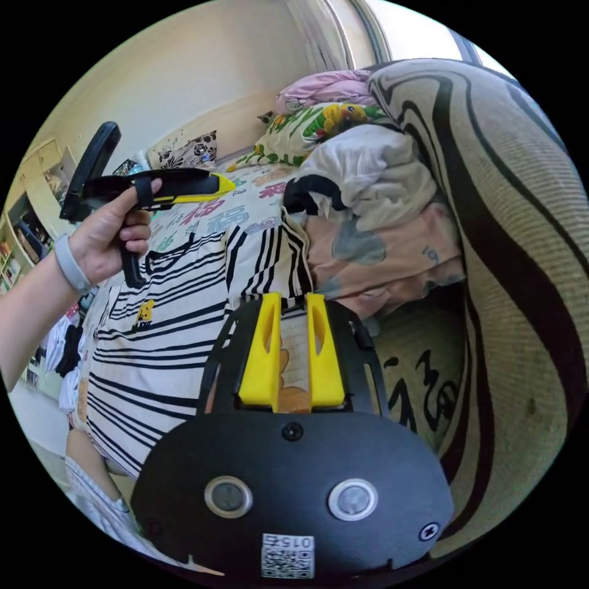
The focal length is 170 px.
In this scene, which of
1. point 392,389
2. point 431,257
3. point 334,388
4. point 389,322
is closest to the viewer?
point 334,388

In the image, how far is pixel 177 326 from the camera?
9.52 inches

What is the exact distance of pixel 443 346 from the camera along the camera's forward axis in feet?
0.487

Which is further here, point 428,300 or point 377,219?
point 428,300

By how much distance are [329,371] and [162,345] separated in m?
0.285

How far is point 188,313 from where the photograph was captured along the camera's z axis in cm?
25.0

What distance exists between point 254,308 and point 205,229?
0.419 metres

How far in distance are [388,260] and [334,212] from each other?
0.070 meters

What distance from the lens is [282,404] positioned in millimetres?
154

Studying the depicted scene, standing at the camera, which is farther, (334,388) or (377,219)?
(377,219)

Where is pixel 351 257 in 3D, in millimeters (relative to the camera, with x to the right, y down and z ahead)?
(52, -39, 153)

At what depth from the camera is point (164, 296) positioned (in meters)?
0.291

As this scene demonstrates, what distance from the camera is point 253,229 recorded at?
33.5 cm

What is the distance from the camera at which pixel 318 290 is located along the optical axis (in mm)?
193

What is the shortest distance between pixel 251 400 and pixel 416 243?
0.146m

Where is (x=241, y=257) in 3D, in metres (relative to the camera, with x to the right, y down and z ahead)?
(-0.094, -0.073, 0.286)

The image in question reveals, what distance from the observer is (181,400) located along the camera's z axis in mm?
173

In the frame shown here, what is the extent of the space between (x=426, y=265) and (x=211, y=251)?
0.358 m

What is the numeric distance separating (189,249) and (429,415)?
0.518 m

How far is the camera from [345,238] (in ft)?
0.518

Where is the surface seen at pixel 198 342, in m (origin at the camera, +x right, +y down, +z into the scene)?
(-0.136, 0.059, 0.216)

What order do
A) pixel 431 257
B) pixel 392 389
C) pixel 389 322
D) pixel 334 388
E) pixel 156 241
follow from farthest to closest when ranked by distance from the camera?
1. pixel 156 241
2. pixel 389 322
3. pixel 392 389
4. pixel 431 257
5. pixel 334 388

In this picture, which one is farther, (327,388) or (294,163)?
(294,163)
